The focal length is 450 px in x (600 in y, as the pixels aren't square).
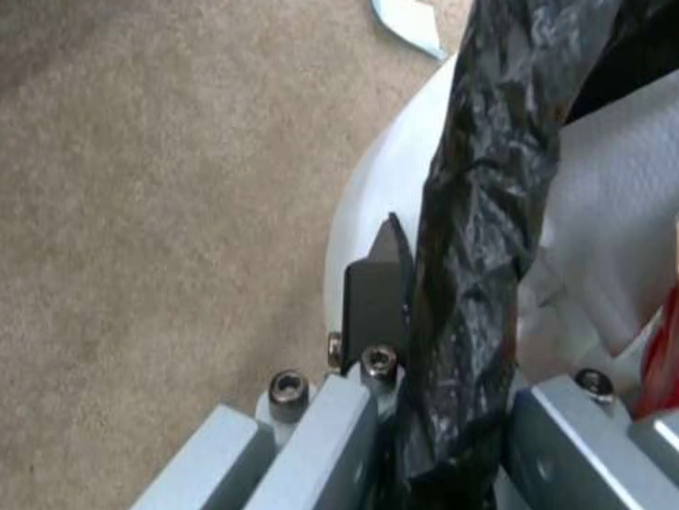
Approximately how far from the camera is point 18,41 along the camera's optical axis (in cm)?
43.9

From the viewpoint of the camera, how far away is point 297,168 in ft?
1.651

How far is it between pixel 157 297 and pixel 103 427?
91 millimetres

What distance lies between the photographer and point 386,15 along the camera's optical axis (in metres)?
0.607

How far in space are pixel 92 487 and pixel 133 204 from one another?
0.185 metres

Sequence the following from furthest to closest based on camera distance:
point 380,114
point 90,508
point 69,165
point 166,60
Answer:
point 380,114 → point 166,60 → point 69,165 → point 90,508

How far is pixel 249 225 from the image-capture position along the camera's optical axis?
0.465 m

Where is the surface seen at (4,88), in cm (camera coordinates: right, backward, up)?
(-30.2, -42.2, 11.3)

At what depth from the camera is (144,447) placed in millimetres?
380

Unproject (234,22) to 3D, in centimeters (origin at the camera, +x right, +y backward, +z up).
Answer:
(-12.0, -53.0, 20.2)

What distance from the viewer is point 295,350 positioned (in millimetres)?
446

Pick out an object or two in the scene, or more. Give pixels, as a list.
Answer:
- white trash bin [367, 197]
- crinkly bag [478, 197]

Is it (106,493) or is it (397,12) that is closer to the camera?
(106,493)

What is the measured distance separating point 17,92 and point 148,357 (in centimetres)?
22.1

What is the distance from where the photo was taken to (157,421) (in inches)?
15.28

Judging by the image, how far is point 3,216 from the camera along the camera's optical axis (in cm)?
39.3

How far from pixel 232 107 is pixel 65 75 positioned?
15.6 cm

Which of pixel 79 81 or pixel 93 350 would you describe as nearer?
pixel 93 350
